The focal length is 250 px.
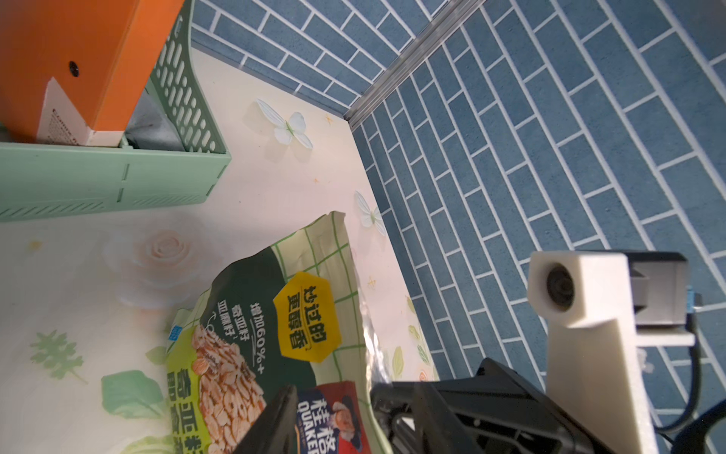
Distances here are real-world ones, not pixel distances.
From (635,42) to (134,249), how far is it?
0.690 metres

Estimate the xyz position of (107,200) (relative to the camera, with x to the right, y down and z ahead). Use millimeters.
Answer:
(-222, -35, 227)

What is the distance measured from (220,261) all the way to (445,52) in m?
0.572

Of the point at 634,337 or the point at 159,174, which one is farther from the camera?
the point at 159,174

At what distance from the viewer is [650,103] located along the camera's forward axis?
1.188ft

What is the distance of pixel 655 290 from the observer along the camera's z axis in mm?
88

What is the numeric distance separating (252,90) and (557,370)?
517 mm

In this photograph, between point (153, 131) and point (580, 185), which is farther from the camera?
point (580, 185)

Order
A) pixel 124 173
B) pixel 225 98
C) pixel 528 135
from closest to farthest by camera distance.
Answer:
pixel 124 173
pixel 225 98
pixel 528 135

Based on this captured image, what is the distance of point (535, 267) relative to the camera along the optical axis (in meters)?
0.128

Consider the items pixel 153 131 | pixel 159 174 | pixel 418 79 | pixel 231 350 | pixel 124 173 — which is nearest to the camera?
pixel 231 350

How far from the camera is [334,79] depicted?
1.861 ft

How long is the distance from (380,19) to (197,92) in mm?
390

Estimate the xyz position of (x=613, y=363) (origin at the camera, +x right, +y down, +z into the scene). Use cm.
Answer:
(9.6, 4.2, 9.4)

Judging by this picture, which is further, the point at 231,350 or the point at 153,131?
the point at 153,131

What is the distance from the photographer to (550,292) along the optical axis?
4.69 inches

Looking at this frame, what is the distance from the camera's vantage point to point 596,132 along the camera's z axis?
15.62 inches

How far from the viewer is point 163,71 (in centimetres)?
29.4

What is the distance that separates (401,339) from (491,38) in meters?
0.560

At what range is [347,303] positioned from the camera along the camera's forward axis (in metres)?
0.116

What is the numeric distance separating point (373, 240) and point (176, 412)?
0.411 metres

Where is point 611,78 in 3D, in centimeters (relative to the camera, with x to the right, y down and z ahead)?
(38.7, -23.2, 38.4)

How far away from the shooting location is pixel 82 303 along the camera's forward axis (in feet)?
0.686
